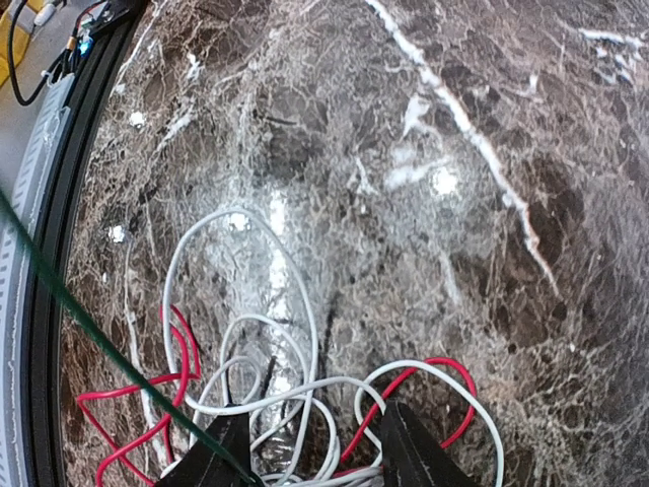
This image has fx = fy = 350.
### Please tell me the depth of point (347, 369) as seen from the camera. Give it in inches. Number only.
4.4

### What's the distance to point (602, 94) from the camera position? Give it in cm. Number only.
10.3

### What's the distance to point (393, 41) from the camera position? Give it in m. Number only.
0.143

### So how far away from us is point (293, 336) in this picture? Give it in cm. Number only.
12.0

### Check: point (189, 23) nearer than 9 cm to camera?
No

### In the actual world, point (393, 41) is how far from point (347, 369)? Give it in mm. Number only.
144

